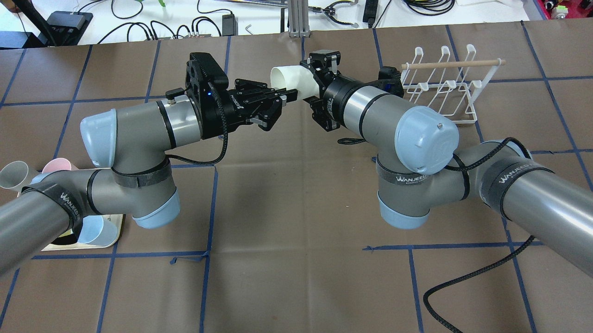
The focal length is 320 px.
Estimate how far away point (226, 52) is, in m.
1.062
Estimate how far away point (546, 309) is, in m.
0.711
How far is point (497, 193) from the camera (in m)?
0.415
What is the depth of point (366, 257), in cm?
77.3
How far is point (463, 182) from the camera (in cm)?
45.7
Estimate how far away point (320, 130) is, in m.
0.920
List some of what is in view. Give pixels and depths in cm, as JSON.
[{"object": "aluminium frame post", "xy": [298, 25], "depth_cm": 102.8}, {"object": "white cup drying rack", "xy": [467, 99], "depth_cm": 92.6}, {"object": "black power adapter", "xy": [371, 6], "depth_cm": 120.7}, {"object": "reacher grabber tool", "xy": [330, 9], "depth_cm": 121.6}]
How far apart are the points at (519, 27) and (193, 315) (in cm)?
126.4
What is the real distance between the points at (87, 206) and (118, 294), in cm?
37.7
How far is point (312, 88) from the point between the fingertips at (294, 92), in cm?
3.3
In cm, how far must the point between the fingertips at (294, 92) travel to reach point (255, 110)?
9.8
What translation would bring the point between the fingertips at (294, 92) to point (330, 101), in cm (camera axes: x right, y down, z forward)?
5.8, 3.2, -7.8
